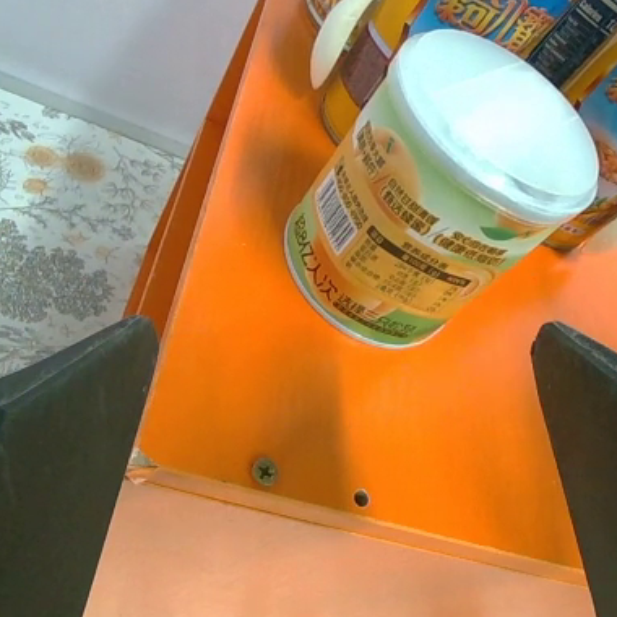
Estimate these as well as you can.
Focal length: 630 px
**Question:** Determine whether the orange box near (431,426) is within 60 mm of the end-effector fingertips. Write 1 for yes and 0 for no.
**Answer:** 0

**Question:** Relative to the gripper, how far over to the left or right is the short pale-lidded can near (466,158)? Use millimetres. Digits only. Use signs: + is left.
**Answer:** -34

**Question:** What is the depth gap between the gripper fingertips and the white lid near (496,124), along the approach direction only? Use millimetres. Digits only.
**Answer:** 64

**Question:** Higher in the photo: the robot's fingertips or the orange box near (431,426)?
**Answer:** the robot's fingertips

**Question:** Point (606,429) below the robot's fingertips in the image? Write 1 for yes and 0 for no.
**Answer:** 1

